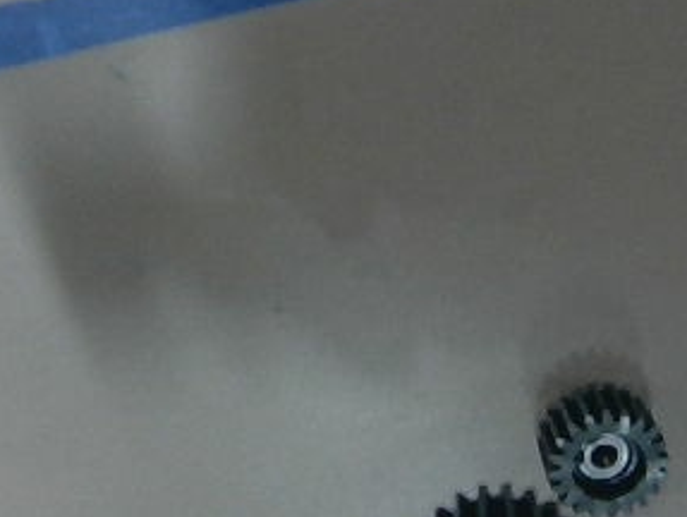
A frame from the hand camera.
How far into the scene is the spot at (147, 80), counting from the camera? 181 mm
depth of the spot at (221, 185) 188 mm
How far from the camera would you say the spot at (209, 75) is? 181 mm
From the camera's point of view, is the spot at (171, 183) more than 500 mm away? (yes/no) No
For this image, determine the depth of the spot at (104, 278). 194 mm
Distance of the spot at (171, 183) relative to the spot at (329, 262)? 30 mm
